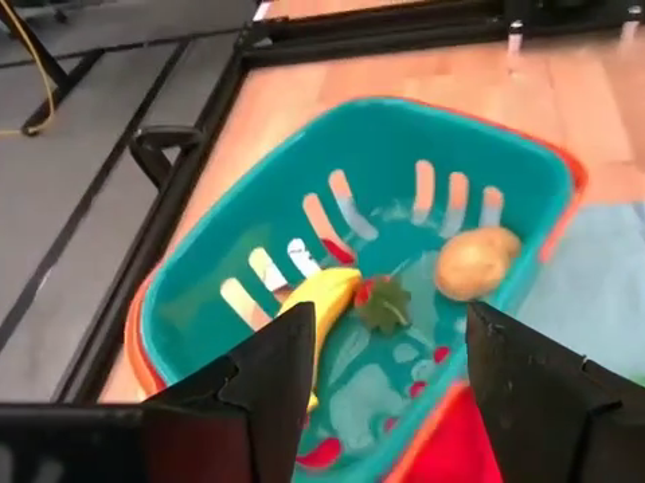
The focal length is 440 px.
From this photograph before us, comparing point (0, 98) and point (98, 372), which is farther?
point (0, 98)

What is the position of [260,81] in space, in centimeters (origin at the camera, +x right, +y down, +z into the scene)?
(-7.2, -18.9, 51.9)

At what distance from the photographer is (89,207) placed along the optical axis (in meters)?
1.831

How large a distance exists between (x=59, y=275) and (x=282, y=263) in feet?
5.313

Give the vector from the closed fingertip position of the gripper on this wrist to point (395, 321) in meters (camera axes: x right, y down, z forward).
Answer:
(0.030, 0.032, 0.173)

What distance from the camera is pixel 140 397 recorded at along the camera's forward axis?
30.8cm

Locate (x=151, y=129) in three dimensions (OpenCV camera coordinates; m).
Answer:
(-0.169, -0.112, 0.446)

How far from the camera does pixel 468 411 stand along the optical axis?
239 millimetres

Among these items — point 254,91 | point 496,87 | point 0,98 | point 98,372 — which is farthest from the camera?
point 0,98

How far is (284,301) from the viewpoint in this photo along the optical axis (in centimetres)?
30.7

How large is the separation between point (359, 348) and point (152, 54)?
2.716 metres

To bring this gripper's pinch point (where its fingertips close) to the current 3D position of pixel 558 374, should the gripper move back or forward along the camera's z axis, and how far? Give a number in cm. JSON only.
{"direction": "back", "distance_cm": 4.4}

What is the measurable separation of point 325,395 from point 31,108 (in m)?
2.835

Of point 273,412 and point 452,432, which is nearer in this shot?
point 273,412

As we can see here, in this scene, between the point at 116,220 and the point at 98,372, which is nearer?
the point at 98,372

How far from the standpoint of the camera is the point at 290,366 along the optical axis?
78 mm

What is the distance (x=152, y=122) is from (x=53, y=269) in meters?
0.804

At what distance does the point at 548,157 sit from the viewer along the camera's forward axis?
0.221 metres

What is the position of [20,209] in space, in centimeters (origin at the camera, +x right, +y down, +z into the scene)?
(-128.1, -13.4, 193.6)

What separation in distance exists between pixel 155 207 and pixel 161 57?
2.431 meters

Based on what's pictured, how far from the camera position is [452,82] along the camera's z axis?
428 millimetres

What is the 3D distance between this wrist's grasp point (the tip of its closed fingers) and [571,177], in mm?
156

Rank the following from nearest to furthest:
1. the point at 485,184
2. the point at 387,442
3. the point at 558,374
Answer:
the point at 558,374, the point at 387,442, the point at 485,184

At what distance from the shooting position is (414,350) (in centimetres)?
27.1

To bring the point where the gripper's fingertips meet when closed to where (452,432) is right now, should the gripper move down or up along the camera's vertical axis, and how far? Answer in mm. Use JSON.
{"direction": "down", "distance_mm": 86}

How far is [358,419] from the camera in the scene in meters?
0.253

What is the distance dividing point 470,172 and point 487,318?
20.2 centimetres
